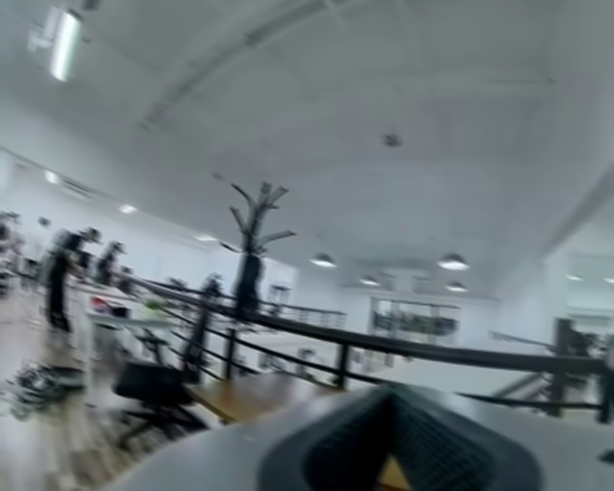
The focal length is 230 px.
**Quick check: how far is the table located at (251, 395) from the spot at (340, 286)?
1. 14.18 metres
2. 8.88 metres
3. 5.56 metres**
3

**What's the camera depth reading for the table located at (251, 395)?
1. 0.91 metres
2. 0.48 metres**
1

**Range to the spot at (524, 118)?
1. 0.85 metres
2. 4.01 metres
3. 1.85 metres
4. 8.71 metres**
3

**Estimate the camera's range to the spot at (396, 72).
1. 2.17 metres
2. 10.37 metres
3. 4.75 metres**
1

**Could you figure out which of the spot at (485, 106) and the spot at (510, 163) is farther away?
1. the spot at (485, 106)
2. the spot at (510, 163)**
2

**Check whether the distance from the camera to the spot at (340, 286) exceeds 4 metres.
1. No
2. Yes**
2

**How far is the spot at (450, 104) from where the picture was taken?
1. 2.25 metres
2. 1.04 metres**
1

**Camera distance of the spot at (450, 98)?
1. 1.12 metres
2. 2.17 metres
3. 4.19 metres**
2

